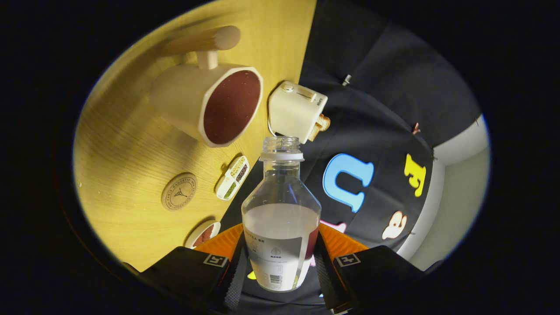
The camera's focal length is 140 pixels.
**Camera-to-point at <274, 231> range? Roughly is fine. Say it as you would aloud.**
three inches

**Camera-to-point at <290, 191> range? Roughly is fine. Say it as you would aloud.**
four inches

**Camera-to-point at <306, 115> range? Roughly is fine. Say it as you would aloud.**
fifteen inches

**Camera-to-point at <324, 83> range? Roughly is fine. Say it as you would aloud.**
thirty-four inches

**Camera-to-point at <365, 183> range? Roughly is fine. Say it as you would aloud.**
twenty-eight inches

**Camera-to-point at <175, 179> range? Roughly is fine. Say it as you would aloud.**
seven inches

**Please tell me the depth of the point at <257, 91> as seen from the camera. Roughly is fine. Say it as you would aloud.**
four inches

